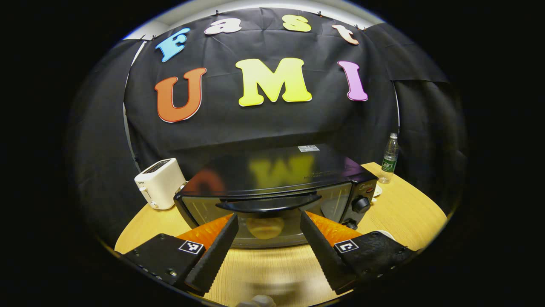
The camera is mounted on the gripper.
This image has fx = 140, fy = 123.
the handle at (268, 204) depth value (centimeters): 14.8
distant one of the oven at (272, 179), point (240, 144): point (240, 144)
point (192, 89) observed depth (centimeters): 44.8
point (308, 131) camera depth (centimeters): 55.1
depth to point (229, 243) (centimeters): 9.8
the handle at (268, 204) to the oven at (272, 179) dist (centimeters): 5.0
